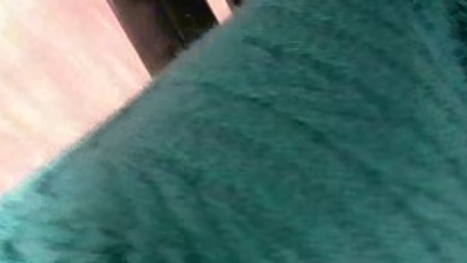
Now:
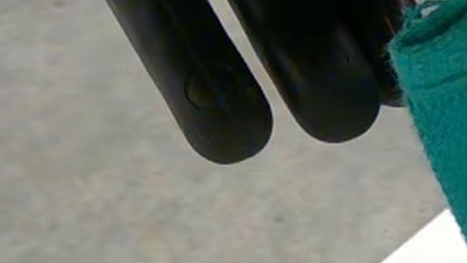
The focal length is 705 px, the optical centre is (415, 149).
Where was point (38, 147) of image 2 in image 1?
out of view
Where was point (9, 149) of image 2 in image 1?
out of view
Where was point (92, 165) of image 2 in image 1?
out of view
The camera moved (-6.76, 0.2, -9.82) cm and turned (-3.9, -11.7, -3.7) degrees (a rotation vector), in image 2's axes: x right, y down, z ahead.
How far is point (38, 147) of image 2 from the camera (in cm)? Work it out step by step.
Same point in image 1: out of view, so can't triangulate
Estimated depth ≈ 61.4 cm
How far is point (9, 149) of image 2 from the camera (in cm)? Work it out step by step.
Same point in image 1: out of view, so can't triangulate
Estimated depth ≈ 60.7 cm
